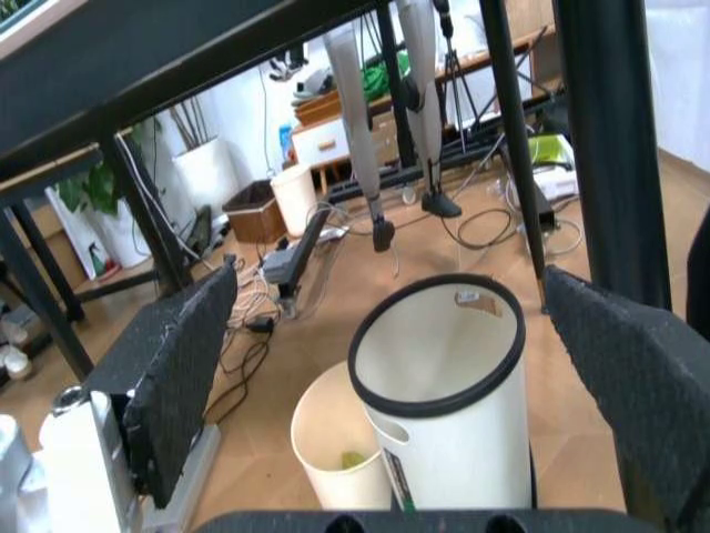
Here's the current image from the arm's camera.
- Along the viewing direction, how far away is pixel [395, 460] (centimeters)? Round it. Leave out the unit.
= 43
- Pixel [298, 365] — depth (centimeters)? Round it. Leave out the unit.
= 127
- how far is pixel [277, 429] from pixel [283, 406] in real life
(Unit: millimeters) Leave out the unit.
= 71
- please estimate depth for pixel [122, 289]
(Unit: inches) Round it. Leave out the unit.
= 93
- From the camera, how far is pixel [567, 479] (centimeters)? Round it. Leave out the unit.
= 70
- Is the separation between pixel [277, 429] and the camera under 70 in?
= Yep.
